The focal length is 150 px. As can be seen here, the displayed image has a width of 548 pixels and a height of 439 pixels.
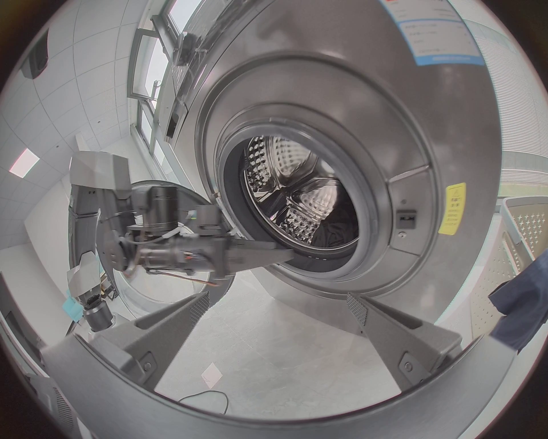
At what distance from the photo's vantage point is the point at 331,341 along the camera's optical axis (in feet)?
1.280

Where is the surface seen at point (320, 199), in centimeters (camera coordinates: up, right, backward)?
(7.3, 16.6, -52.4)

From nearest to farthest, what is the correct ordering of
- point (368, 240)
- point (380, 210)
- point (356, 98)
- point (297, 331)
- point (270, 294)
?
point (356, 98) < point (380, 210) < point (368, 240) < point (297, 331) < point (270, 294)

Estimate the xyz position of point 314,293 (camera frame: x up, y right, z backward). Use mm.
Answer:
(-187, 101, -344)

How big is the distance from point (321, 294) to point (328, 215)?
0.276 meters

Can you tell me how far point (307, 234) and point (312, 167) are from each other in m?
0.229

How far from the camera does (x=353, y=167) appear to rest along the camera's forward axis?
13.4 centimetres

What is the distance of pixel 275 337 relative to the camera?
1.575 feet

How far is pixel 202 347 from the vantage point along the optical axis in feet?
1.726

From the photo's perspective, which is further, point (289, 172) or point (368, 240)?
point (289, 172)

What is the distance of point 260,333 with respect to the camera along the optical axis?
517mm

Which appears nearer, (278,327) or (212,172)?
(212,172)

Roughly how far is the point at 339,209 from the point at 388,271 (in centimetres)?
32.8

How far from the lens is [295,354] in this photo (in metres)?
0.396

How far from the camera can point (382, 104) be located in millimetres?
82

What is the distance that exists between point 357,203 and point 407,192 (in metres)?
0.054

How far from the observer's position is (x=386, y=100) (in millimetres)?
78

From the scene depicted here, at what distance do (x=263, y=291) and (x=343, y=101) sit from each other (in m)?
0.786

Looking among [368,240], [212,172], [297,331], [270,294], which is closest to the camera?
[368,240]

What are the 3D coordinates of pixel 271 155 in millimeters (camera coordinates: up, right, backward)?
(251, -11, -554)

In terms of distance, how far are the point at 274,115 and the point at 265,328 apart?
0.692 metres

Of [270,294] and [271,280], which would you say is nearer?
[271,280]

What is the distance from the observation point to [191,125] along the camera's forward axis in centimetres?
24.0
